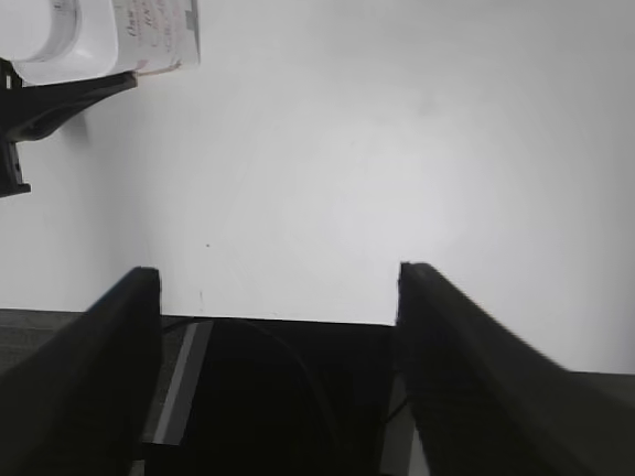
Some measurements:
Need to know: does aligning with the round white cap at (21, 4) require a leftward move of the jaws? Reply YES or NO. YES.
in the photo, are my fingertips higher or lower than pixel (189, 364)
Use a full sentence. The fingertips are higher in the photo.
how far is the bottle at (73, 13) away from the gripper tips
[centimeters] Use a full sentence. The bottle at (73, 13) lies roughly 16.6 centimeters from the fingertips.
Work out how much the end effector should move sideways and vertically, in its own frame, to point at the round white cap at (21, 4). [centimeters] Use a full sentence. The sideways and vertical offset from the gripper's axis to the round white cap at (21, 4) is 9.7 centimeters left and 5.2 centimeters up.
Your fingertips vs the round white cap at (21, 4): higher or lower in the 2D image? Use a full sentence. The fingertips are lower in the 2D image.
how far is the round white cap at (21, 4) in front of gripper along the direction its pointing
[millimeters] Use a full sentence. Depth-wise, along the approach, the round white cap at (21, 4) lies in front of the fingers by 125 millimeters.
